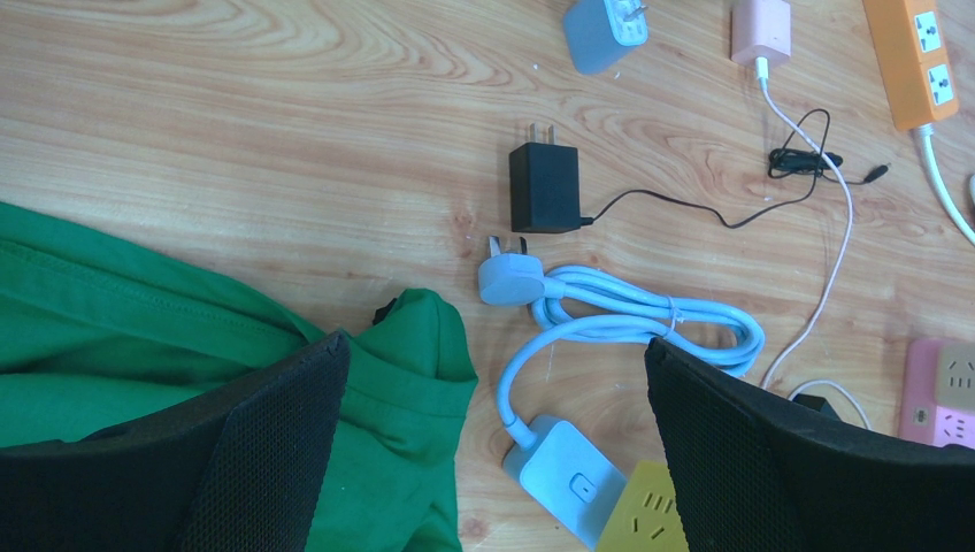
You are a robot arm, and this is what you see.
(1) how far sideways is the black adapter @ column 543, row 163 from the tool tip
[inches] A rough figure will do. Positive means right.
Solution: +1
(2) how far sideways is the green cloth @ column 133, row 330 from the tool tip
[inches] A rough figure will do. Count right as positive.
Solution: -6
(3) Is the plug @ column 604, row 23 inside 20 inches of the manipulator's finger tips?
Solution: Yes
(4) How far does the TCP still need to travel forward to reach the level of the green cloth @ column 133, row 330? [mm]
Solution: 33
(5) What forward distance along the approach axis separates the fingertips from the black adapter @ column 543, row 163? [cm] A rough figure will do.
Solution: 15
